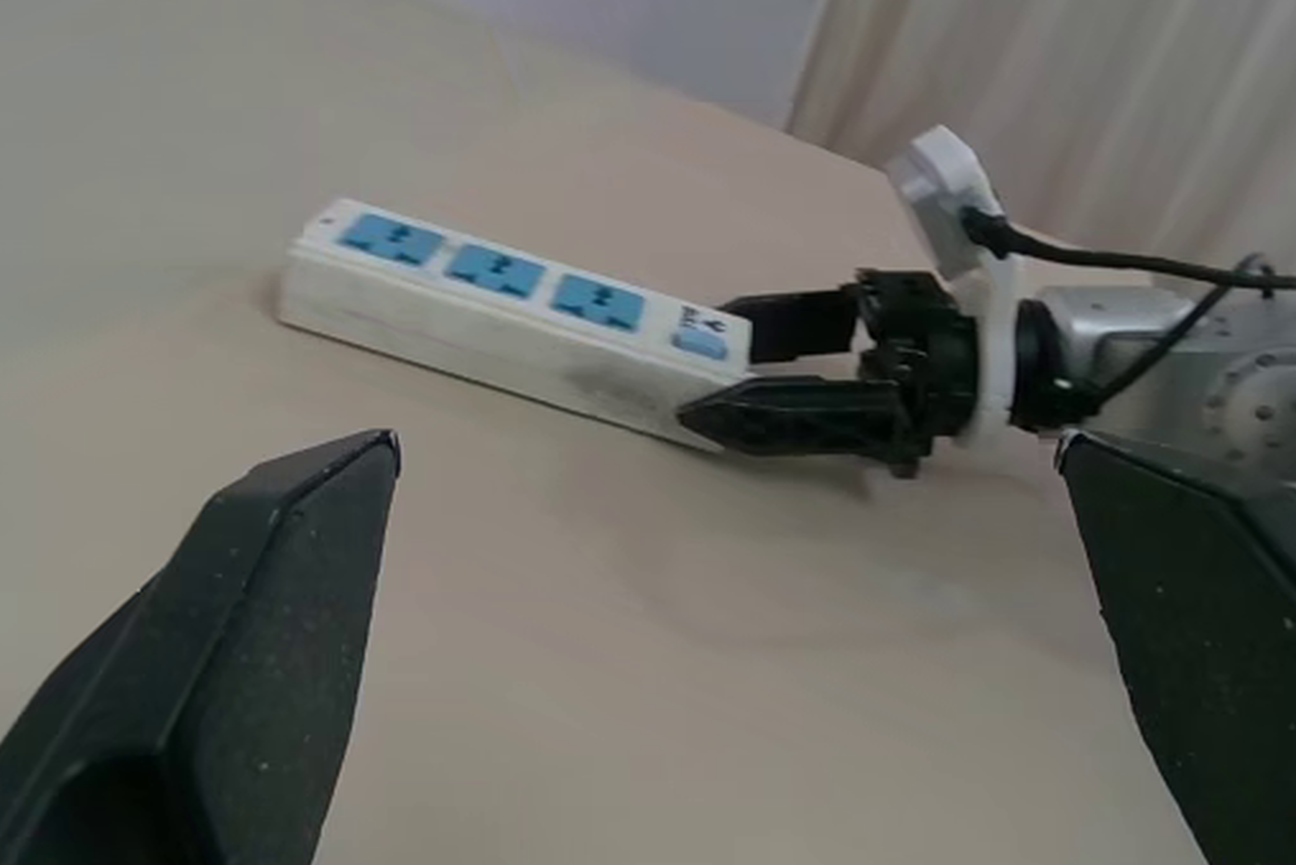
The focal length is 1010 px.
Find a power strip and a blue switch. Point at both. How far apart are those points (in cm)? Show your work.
Power strip: at (434, 297), depth ≈ 36.4 cm
Blue switch: at (605, 304), depth ≈ 38.0 cm
Difference across the image ≈ 6.1 cm
Depth difference = 38.0 - 36.4 = 1.6 cm
Distance = √(difference across the image² + depth difference²) = √(6.1² + 1.6²) = 6.3 cm
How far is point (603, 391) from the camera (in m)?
0.37
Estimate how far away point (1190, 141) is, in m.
1.22
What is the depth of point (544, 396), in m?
0.38
